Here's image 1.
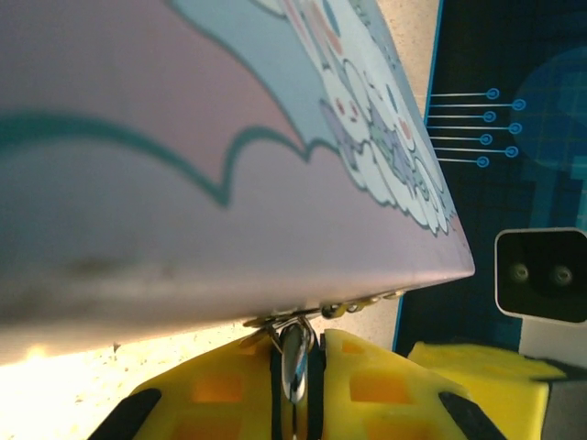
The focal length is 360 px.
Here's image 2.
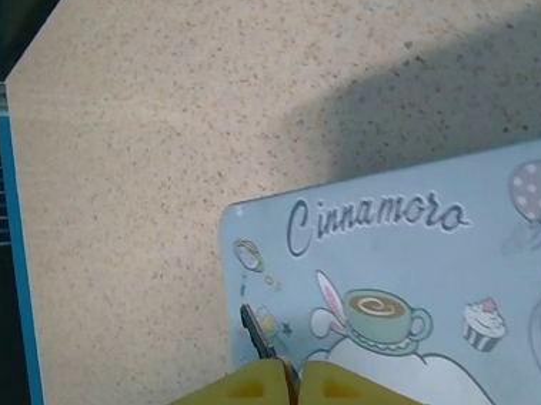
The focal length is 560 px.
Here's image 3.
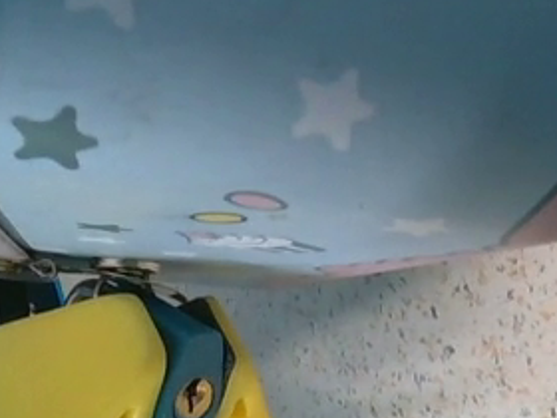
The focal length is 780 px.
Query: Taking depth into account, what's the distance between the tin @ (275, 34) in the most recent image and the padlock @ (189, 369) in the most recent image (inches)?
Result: 2.9 in
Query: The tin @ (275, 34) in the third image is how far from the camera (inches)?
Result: 2.5 in
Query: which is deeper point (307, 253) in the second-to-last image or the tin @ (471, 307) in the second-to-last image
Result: point (307, 253) in the second-to-last image
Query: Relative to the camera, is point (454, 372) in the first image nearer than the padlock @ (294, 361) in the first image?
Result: nope
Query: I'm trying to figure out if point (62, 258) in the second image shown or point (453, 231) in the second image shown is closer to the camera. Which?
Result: point (453, 231) in the second image shown
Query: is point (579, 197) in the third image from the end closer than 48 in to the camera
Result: yep
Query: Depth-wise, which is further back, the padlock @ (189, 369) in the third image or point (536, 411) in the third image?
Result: point (536, 411) in the third image
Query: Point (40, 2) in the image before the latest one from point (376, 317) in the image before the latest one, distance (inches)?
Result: 23.1 in
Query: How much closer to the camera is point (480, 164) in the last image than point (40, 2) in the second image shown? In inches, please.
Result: 22.0 in
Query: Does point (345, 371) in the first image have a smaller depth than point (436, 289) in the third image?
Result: yep
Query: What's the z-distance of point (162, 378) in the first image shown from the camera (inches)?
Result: 2.6 in
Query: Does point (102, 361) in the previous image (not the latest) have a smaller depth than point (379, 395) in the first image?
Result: nope
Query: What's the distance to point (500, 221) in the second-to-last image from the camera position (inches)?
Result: 6.4 in
